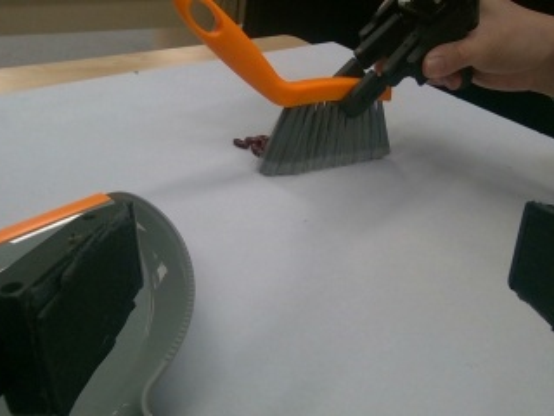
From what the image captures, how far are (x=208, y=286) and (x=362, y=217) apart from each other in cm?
13.9

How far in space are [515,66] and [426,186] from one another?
0.404 feet

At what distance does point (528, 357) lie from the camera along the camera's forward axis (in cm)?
22.3

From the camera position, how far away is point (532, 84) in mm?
327

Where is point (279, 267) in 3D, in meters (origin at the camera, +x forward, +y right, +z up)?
(0.244, 0.002, -0.039)

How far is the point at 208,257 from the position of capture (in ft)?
0.789

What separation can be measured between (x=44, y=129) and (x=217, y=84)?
7.95 inches

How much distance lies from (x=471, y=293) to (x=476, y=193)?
145mm

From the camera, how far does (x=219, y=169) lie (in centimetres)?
31.7

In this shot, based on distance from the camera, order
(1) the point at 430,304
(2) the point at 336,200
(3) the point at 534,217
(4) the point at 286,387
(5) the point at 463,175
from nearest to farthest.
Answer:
(3) the point at 534,217 < (4) the point at 286,387 < (1) the point at 430,304 < (2) the point at 336,200 < (5) the point at 463,175

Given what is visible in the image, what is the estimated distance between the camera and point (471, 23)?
29.2 centimetres

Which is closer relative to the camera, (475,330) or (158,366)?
(158,366)

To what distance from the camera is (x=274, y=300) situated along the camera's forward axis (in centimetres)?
22.4

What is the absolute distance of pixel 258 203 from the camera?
292 millimetres

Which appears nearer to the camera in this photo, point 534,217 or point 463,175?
point 534,217

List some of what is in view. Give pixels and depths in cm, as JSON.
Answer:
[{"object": "small beans", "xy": [251, 144], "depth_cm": 35.5}]

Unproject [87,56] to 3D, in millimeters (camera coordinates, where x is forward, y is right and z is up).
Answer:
(1480, -741, 593)

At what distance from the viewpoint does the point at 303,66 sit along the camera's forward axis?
561mm
